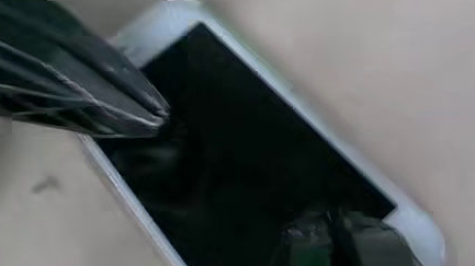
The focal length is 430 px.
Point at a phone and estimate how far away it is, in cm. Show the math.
Location: (225, 221)
Endpoints: (171, 264), (314, 112)
Size in the image = sqrt((314 - 171)^2 + (264 - 112)^2) = 209 px
Physical size: about 5.6 cm
Depth = focal length * physical size / size in the image = 430 * 5.6 / 209 = 11.5 cm
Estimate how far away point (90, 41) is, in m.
0.11
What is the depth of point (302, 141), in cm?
11.9
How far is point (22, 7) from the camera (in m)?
0.10
